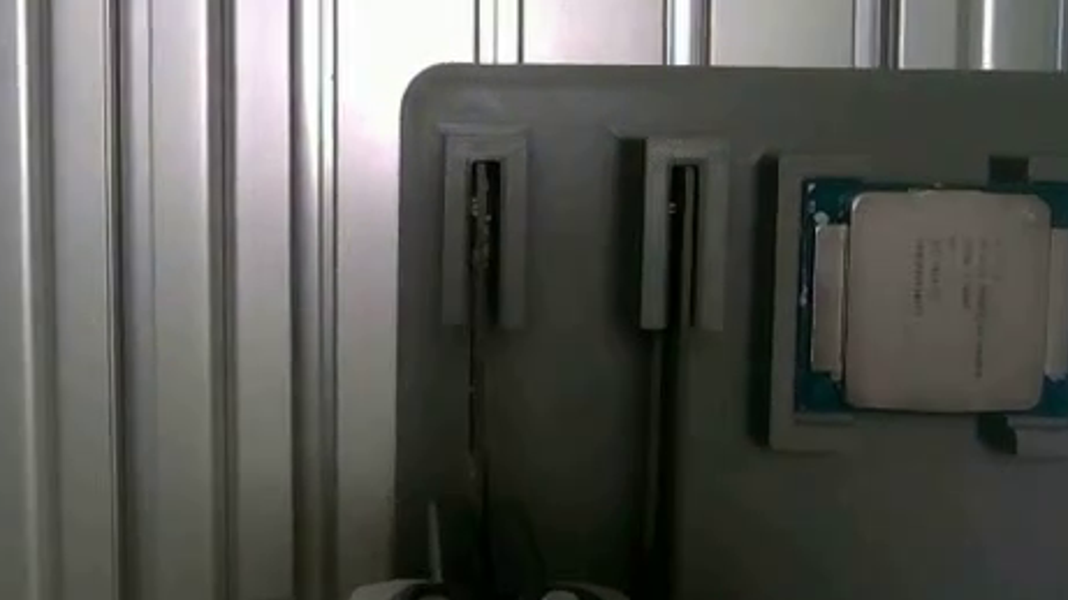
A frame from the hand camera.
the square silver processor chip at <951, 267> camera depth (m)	0.173
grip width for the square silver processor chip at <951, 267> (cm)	3.8
